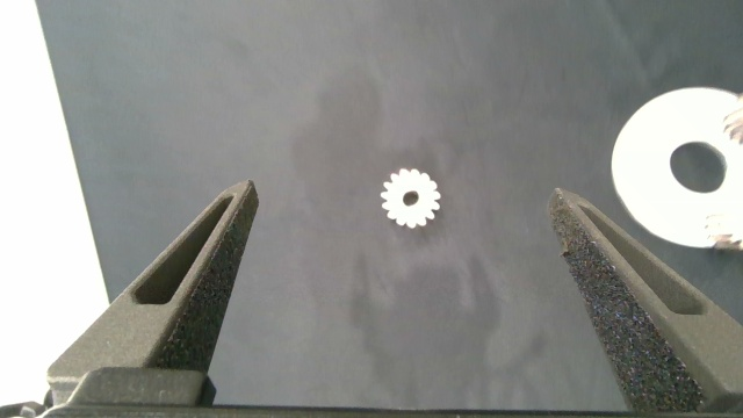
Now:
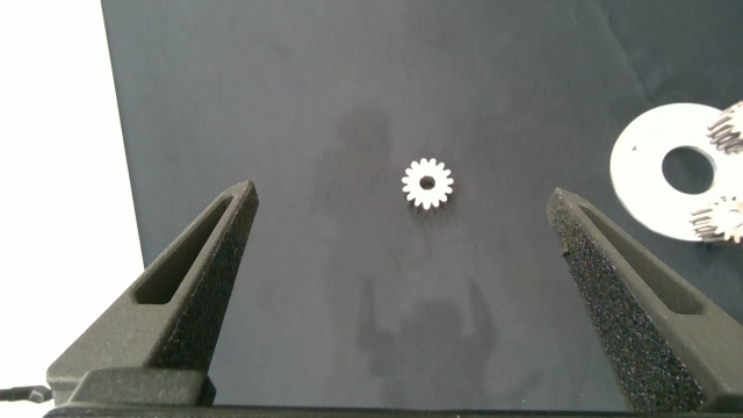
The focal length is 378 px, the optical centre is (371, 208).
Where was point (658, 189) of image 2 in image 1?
[666, 189]
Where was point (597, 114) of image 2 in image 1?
[596, 105]
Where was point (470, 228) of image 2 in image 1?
[461, 242]
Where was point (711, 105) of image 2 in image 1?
[724, 88]
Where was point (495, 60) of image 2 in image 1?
[480, 48]
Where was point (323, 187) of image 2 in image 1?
[295, 204]
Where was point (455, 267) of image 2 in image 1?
[446, 287]
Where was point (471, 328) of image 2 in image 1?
[467, 352]
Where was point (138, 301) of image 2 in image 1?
on the gripper
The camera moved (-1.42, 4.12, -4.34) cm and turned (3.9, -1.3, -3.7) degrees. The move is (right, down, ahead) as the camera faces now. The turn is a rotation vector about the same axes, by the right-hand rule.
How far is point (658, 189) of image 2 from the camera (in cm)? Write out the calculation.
Match in image 1: (666, 189)
Lens distortion: small
With the camera's turn undone = (666, 189) rotated by (-3.9, 1.3, 3.7) degrees = (680, 234)
Shift in y = 234 - 189 = 45 px
Pixels from centre = 234 - 208 = 26 px
Depth = (focal length * move down - pixels from centre * move ahead) / shift = (378 * 4.12 - 26 * (-4.34)) / 45 = (1557.36 - (-112.84)) / 45 = 1670.2 / 45 = 37.1 cm
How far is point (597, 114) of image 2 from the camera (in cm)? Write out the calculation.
Match in image 1: (596, 105)
Lens distortion: small
With the camera's turn undone = (596, 105) rotated by (-3.9, 1.3, 3.7) degrees = (610, 146)
Shift in y = 146 - 114 = 32 px
Pixels from centre = 146 - 208 = -62 px
Depth = (focal length * move down - pixels from centre * move ahead) / shift = (378 * 4.12 - (-62) * (-4.34)) / 32 = (1557.36 - 269.08) / 32 = 1288.28 / 32 = 40.3 cm
